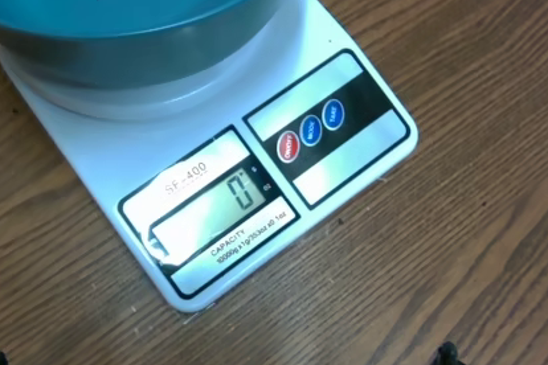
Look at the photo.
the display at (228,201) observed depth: 203 millimeters
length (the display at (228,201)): 53 millimeters
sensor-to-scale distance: 205 millimeters
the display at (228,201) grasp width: 20 millimeters
